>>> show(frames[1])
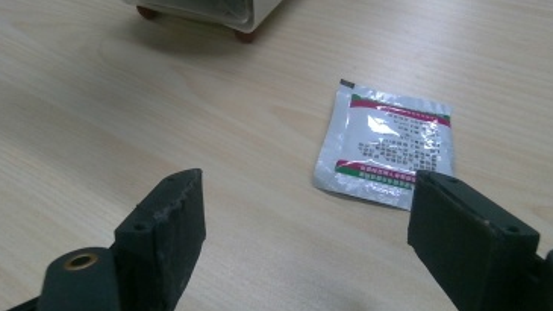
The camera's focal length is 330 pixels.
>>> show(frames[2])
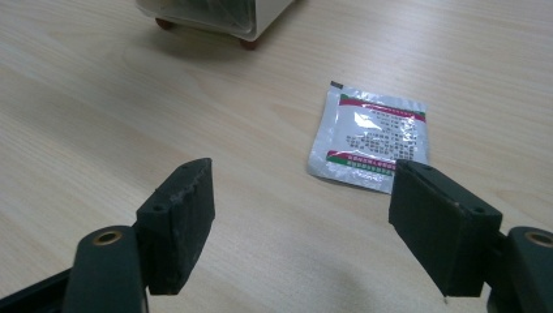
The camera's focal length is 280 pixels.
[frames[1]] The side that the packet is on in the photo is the right.
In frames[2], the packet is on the right.
